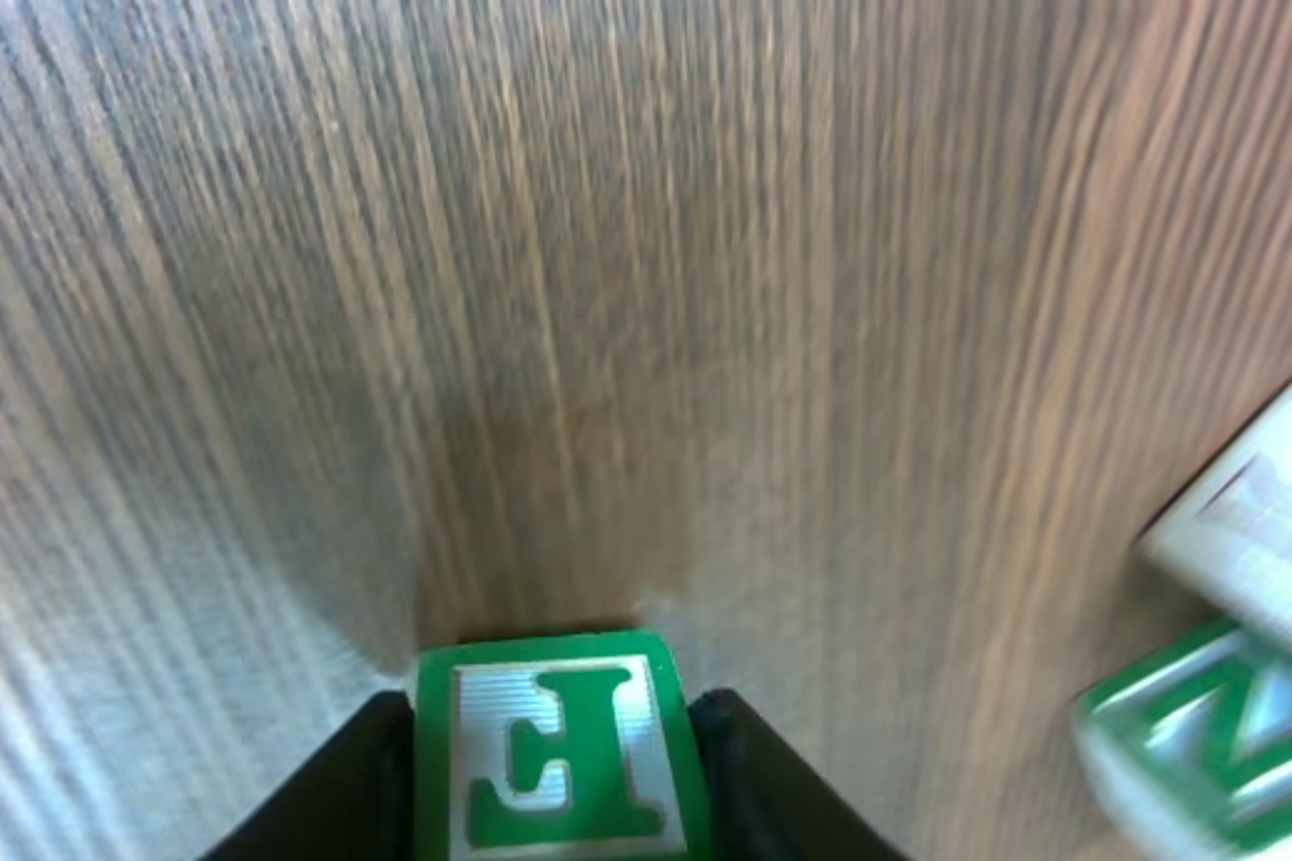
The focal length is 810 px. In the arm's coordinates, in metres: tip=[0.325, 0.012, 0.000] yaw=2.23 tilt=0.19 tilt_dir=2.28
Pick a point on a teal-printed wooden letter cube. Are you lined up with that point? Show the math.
Teal-printed wooden letter cube: at (1216, 732)
Going straight down, the gripper lands at: (553, 735)
Offset right in the picture: about 0.094 m
Offset up in the picture: about -0.012 m
Picture right, in the arm's axes = (cos(yaw), sin(yaw)) = (cos(2.23), sin(2.23)) = (-0.612, 0.790)
Picture up, in the arm's axes = (-sin(yaw), cos(yaw)) = (-0.790, -0.612)
Move = offset right * picture right + offset up * picture up = 0.094 * (-0.612, 0.790) + (-0.012) * (-0.790, -0.612) = (-0.048, 0.082) m
New position = tip + move = (0.325, 0.012) + (-0.048, 0.082) = (0.277, 0.094) m
Distance to move = sqrt((-0.048)^2 + 0.082^2) = 0.095 m
Lined up (within 0.02 m)? 0.095 >= 0.02, so no
